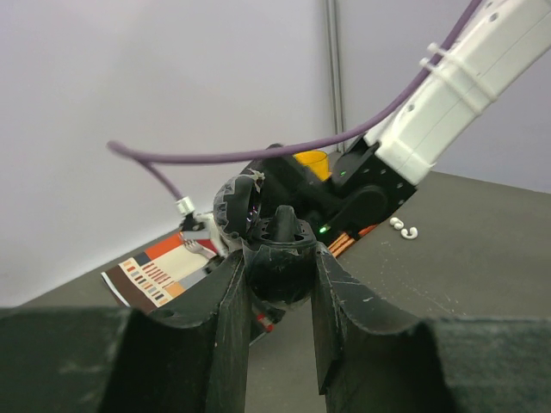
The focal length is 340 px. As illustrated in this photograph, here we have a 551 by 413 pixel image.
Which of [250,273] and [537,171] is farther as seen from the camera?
[537,171]

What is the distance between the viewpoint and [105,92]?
0.618 meters

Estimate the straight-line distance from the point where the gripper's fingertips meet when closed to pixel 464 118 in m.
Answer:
0.220

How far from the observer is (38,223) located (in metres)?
0.602

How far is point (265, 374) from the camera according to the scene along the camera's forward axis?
402 millimetres

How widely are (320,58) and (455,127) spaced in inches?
30.03

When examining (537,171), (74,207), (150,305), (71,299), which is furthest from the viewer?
(537,171)

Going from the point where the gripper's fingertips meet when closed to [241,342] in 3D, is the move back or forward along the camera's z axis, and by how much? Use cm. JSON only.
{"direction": "back", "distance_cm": 5.2}

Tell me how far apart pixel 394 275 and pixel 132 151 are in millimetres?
533

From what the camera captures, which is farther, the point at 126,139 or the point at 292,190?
the point at 126,139

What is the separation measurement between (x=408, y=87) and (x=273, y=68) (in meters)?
0.624

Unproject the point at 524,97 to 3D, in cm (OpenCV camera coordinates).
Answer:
(49.3, -22.0, 66.9)

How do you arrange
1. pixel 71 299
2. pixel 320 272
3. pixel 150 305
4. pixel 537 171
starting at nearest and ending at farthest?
pixel 320 272 → pixel 150 305 → pixel 71 299 → pixel 537 171

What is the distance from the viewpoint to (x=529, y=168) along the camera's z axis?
2.337 feet

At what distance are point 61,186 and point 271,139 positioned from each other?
505mm

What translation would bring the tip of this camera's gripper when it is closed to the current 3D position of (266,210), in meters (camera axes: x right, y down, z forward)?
(-0.014, -0.016, 0.172)

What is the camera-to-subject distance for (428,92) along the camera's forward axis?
0.901 feet

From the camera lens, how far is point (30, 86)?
54.4cm

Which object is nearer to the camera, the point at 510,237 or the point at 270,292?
the point at 270,292

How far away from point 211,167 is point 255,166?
519 mm

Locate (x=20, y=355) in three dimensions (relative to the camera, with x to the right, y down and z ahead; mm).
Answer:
(-25, 14, 32)

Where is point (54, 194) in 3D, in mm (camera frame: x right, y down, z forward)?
(-411, -22, 607)

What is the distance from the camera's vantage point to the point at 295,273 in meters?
0.107

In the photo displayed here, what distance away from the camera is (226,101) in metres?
0.792

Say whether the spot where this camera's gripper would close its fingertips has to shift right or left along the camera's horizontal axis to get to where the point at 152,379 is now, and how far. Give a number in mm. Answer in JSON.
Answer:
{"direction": "left", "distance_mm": 17}

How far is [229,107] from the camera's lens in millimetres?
799

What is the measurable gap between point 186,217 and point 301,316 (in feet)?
0.722
